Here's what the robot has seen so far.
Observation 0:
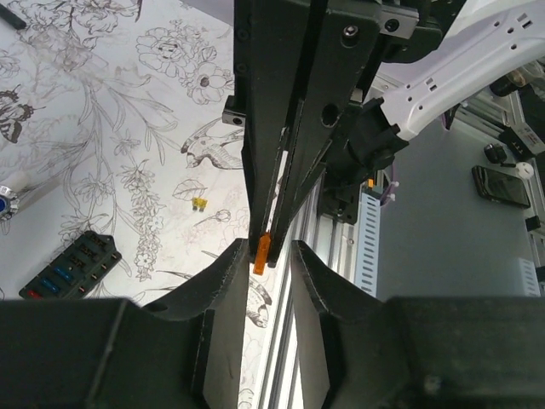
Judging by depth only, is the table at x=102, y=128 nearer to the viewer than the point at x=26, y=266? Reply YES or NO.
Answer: NO.
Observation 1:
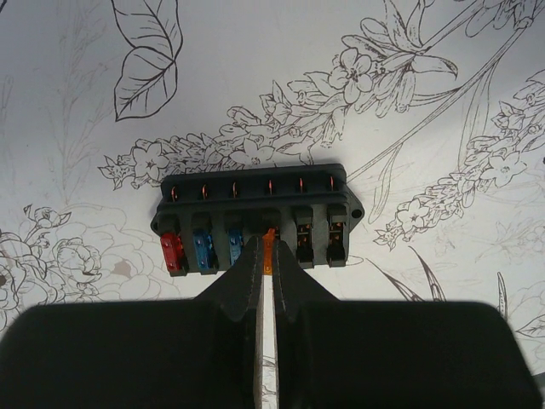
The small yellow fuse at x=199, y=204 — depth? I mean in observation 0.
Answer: It's about 469 mm away.
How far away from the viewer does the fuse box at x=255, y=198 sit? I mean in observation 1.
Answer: It's roughly 161 mm from the lens.
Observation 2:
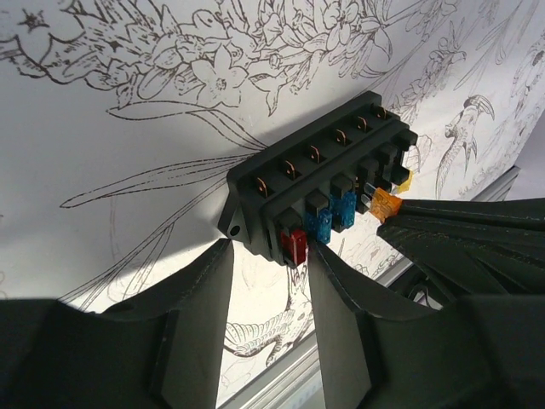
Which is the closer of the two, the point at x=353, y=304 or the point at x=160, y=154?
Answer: It's the point at x=353, y=304.
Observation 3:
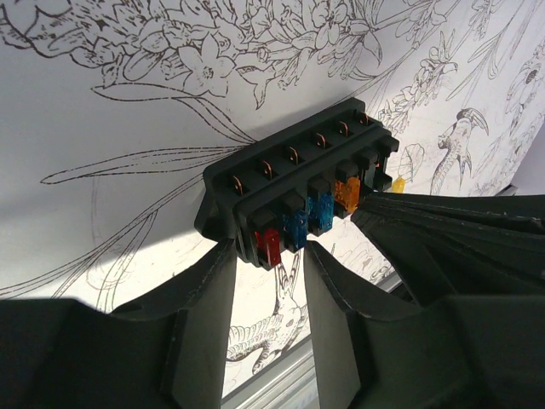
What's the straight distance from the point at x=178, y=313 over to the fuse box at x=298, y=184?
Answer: Best guess: 84 mm.
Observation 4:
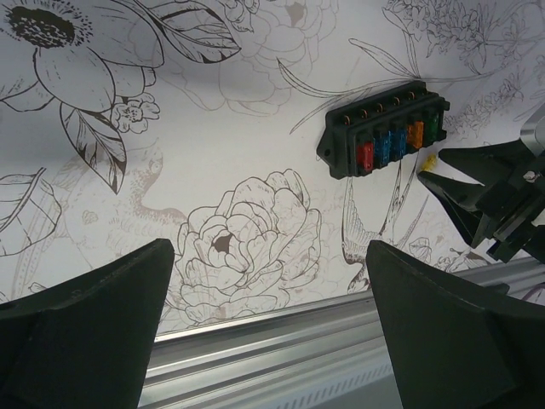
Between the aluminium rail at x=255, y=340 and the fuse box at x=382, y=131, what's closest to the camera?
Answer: The fuse box.
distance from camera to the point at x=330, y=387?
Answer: 395 mm.
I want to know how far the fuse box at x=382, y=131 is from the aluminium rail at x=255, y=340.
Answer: Best guess: 207 mm.
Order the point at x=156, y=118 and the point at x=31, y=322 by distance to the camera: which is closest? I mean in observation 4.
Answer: The point at x=31, y=322 sits closer.
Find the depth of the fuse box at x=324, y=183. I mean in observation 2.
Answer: Roughly 141 mm from the viewpoint.
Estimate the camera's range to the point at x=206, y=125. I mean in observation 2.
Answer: 121 mm from the camera.
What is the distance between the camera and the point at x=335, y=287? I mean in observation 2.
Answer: Somewhere near 89 mm.
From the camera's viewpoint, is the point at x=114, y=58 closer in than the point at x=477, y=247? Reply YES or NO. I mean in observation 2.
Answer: YES.
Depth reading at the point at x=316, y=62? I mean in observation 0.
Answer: Somewhere near 137 mm.
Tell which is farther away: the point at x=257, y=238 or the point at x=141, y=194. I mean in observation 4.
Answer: The point at x=257, y=238, I'd say.
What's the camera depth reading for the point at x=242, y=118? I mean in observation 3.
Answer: It's 138 mm away.
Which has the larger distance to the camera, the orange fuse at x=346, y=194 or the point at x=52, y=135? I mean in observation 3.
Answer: That would be the orange fuse at x=346, y=194.
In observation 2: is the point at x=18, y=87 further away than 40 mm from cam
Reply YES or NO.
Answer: YES.
